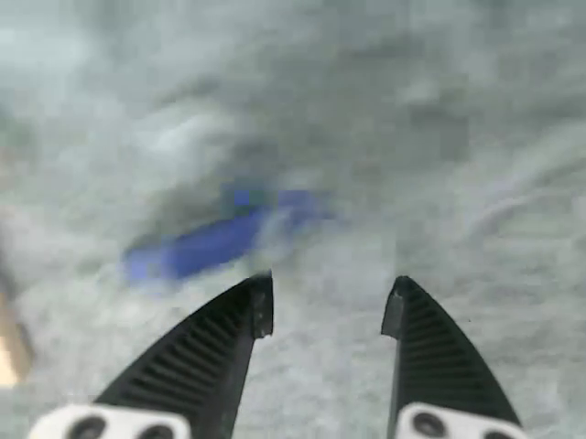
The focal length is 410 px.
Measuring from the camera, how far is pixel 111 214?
0.118 meters

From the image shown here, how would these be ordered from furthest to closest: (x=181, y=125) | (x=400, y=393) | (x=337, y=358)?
1. (x=337, y=358)
2. (x=181, y=125)
3. (x=400, y=393)

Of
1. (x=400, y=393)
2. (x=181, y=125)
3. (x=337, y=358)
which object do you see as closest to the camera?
(x=400, y=393)

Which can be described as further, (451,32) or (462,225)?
(462,225)

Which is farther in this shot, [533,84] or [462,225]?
[462,225]

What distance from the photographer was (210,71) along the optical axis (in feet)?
0.318

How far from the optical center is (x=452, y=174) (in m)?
0.110

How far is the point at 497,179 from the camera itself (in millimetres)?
111

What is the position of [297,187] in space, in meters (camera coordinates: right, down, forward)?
(-0.001, -0.009, 0.113)

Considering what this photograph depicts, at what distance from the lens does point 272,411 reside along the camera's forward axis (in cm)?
16.6

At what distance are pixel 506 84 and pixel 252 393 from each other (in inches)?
5.34

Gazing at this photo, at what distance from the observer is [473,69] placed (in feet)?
0.314

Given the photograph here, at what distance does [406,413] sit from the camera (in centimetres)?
7.5

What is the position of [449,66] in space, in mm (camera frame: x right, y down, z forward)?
(34, -35, 95)

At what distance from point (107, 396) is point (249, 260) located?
5.6 centimetres

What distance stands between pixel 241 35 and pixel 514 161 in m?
0.075

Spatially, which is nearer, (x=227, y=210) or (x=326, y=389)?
(x=227, y=210)

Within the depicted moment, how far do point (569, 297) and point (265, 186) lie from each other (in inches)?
4.06

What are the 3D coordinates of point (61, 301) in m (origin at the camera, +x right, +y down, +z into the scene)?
(-0.079, 0.027, 0.136)

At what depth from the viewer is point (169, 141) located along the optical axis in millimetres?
106

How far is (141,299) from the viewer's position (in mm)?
136

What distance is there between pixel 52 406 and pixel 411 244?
15.6cm

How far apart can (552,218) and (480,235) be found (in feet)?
0.065
